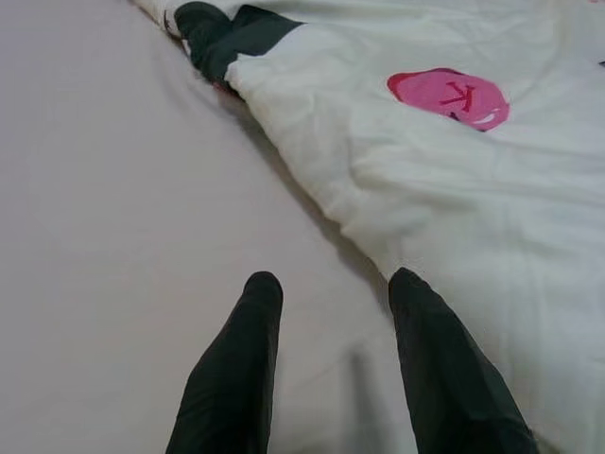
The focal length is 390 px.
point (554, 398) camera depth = 12 cm.
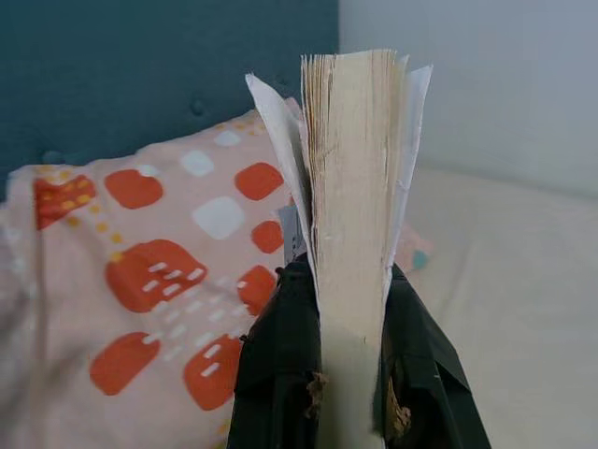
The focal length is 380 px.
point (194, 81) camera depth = 54 cm.
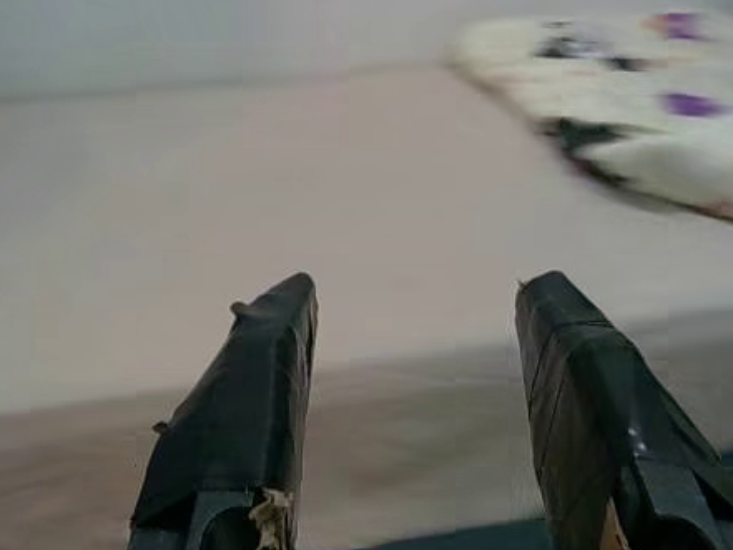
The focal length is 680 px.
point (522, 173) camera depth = 92 cm.
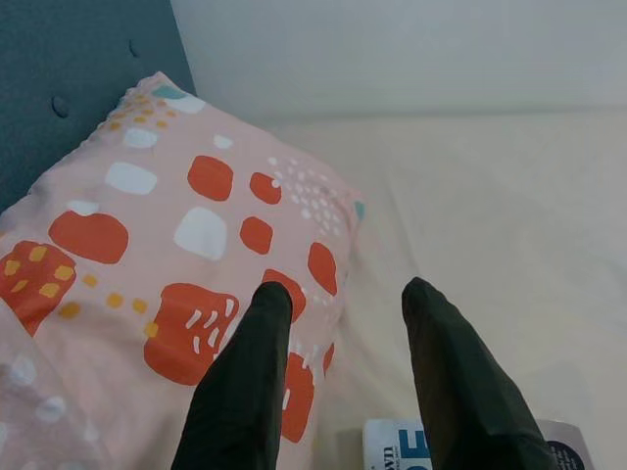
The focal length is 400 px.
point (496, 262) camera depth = 54 cm.
